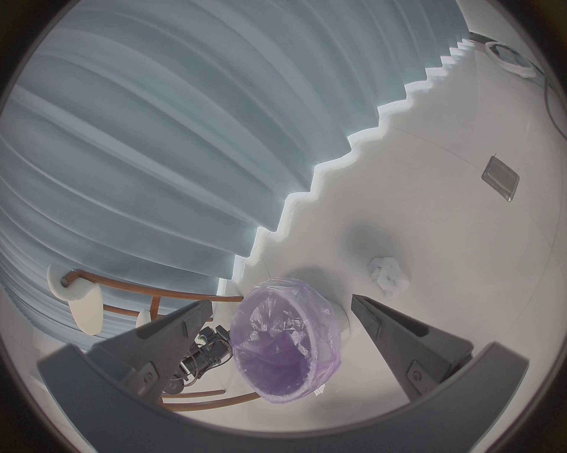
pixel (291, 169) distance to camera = 21.2 in.
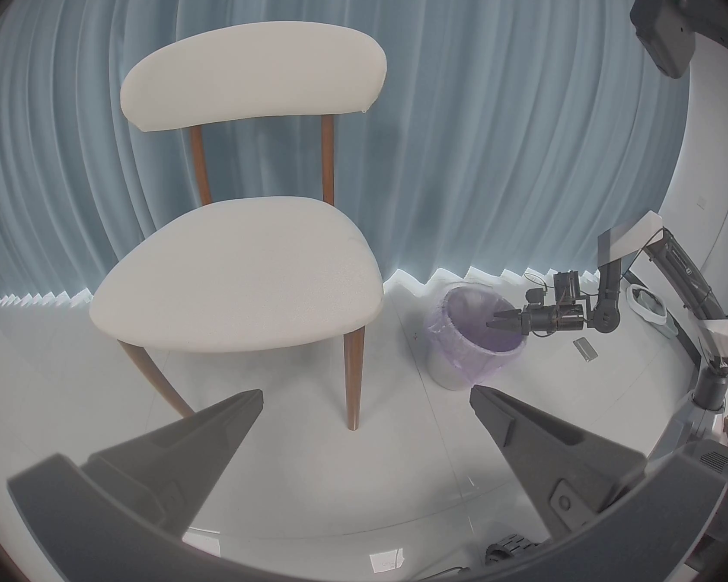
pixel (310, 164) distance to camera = 23.9 in.
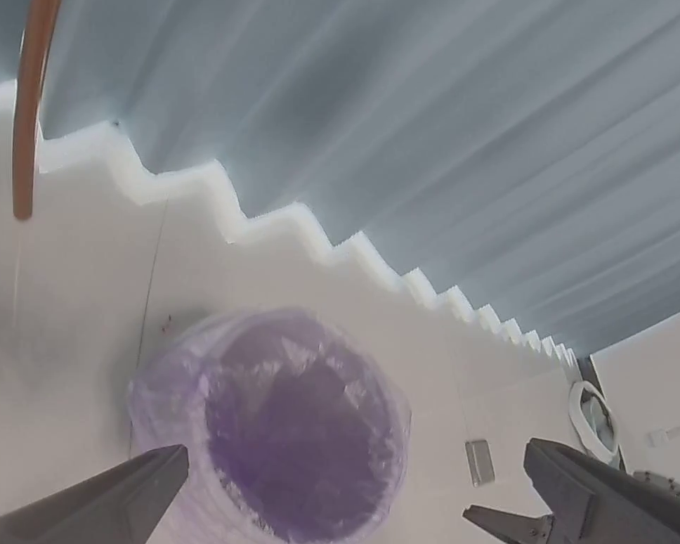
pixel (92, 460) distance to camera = 13.9 in.
